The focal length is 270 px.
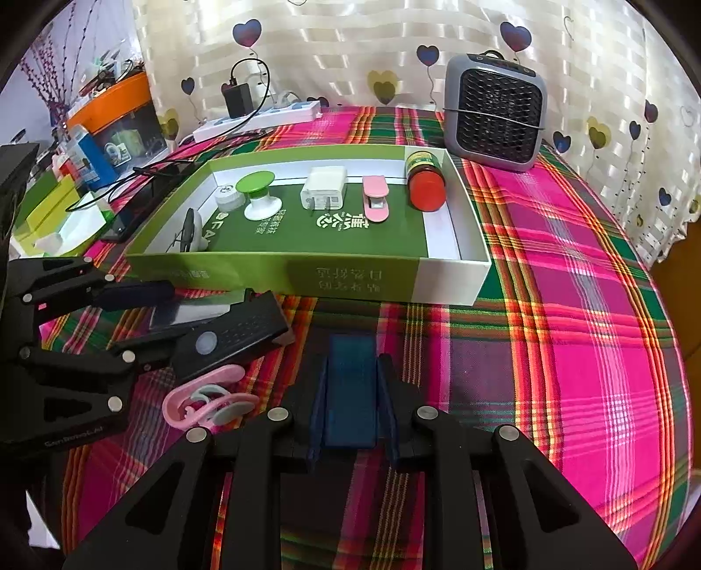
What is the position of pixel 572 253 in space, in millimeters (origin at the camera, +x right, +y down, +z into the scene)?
(185, -33, 164)

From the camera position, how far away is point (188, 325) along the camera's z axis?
0.128 metres

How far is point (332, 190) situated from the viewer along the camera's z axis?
192 millimetres

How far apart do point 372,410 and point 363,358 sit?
2.5cm

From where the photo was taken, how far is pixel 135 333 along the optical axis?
14.8 cm

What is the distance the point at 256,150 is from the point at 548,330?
1.246 feet

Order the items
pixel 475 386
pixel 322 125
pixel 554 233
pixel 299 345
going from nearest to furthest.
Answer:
1. pixel 475 386
2. pixel 299 345
3. pixel 554 233
4. pixel 322 125

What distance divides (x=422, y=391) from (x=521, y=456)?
0.219 feet

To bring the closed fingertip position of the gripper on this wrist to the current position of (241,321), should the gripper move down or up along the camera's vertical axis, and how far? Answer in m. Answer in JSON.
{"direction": "up", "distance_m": 0.023}

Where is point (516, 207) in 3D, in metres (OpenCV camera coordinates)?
(0.153, -0.078, 0.202)

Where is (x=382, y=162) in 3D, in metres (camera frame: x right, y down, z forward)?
(0.030, -0.119, 0.223)

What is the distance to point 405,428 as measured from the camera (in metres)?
0.072

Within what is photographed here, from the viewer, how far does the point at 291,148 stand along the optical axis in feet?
0.722

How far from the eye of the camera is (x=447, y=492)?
46 millimetres

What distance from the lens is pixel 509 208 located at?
0.663 feet

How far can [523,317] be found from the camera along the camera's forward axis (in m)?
0.136

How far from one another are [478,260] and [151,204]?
0.345 meters

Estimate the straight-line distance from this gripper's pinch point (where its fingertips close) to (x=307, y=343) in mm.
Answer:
26

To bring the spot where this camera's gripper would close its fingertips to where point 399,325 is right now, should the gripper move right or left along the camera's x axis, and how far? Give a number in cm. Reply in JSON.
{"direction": "right", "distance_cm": 2.6}

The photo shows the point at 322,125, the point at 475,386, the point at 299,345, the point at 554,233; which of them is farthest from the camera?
the point at 322,125

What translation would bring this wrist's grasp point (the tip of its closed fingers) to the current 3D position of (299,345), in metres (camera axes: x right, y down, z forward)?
(-0.027, -0.010, 0.009)

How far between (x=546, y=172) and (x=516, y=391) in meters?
0.320

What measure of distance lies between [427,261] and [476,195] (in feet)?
0.481

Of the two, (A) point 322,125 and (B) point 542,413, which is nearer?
(B) point 542,413

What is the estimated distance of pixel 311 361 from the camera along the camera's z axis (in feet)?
0.355

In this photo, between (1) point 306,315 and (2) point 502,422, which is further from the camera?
(1) point 306,315
